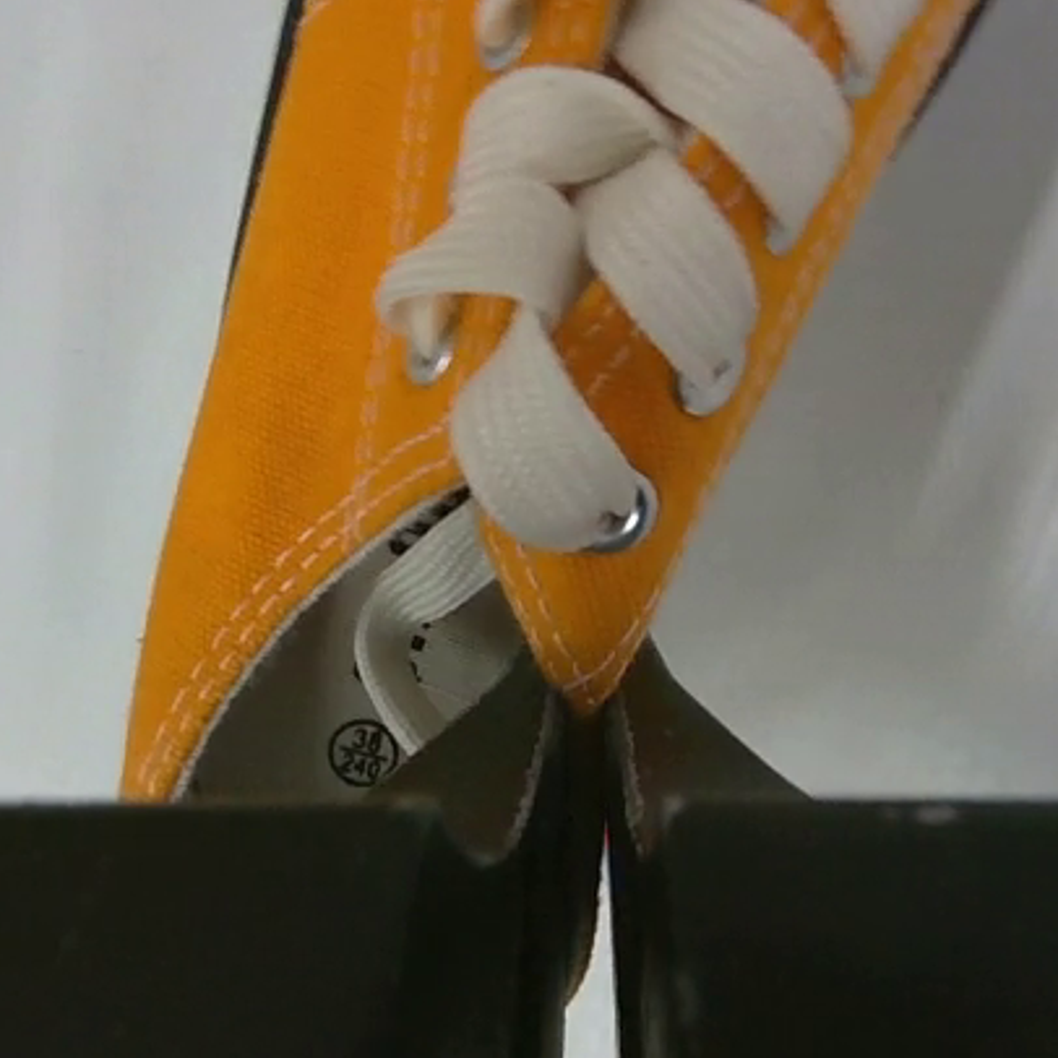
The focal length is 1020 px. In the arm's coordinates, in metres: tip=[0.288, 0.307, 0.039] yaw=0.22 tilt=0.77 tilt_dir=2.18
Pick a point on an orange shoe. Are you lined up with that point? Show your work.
Orange shoe: pixel (600, 95)
Spot straight below the gripper: (644, 572)
Offset right in the image: about 0.012 m (measured parallel to the ground, though from here the point appears left of the landing spot)
Offset up in the image: about 0.067 m
Image right, in the arm's axes = (cos(yaw), sin(yaw)) = (cos(0.22), sin(0.22)) = (0.976, 0.218)
Image up, in the arm's axes = (-sin(yaw), cos(yaw)) = (-0.218, 0.976)
Move = offset right * image right + offset up * image up = 0.012 * (0.976, 0.218) + 0.067 * (-0.218, 0.976) = (-0.003, 0.068) m
New position = tip + move = (0.288, 0.307) + (-0.003, 0.068) = (0.285, 0.375) m
Length of the move = sqrt((-0.003)^2 + 0.068^2) = 0.068 m
Lined up (within 0.02 m)? 0.068 >= 0.02, so no
